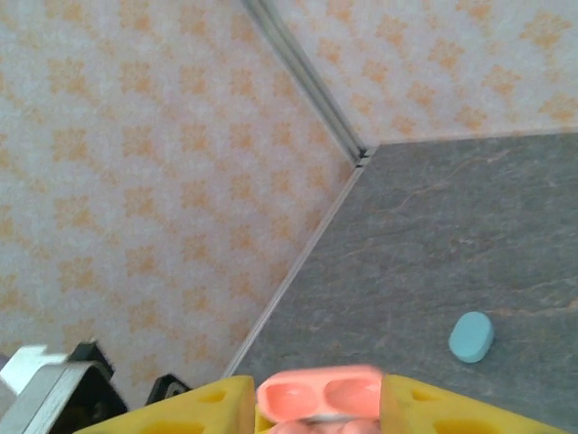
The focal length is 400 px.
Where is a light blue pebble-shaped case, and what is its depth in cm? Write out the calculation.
Position in the image: (471, 337)
Edge pixels: (460, 360), (484, 313)
Apparent span = √((484 - 460)² + (360 - 313)²) = 53 px
Real span ≈ 6.3 cm
Distance = focal length · real span / apparent span = 400 · 6.3 / 53 = 47.5 cm
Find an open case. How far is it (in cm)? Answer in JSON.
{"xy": [317, 426], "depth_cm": 16.7}
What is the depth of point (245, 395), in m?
0.082
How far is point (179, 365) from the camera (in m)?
0.721
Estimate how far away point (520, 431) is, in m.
0.065
